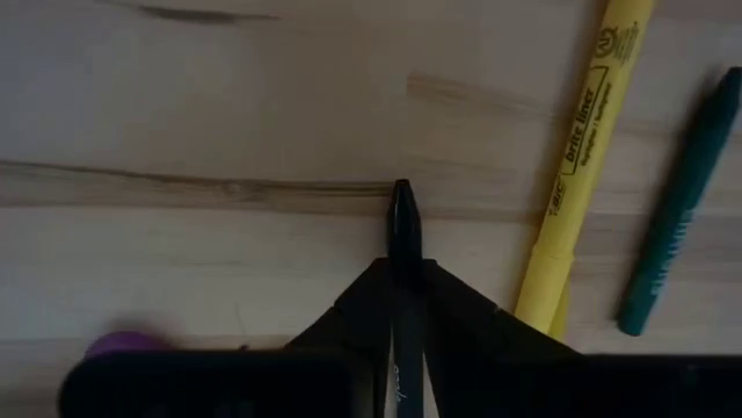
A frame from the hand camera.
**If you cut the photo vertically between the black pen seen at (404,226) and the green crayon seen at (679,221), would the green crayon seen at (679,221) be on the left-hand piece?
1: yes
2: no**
2

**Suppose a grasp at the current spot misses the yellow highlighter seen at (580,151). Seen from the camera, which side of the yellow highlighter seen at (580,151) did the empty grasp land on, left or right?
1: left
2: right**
1

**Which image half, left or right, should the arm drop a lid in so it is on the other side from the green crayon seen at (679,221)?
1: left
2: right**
1

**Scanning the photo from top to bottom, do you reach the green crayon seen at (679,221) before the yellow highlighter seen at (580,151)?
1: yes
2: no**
2

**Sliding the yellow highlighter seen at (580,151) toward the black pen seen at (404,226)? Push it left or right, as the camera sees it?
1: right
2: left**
2

